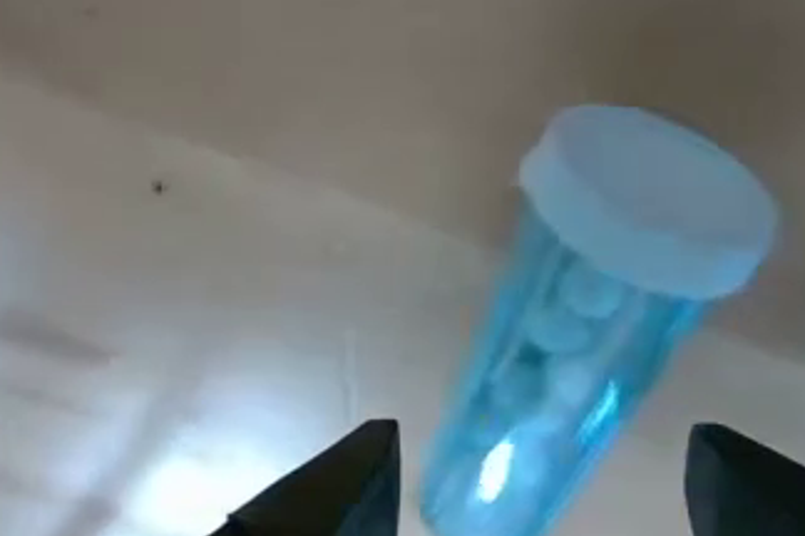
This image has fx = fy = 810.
in-hand camera vertical offset from the tool axis to the blue bottle at (647,227): Up: 39 millimetres.
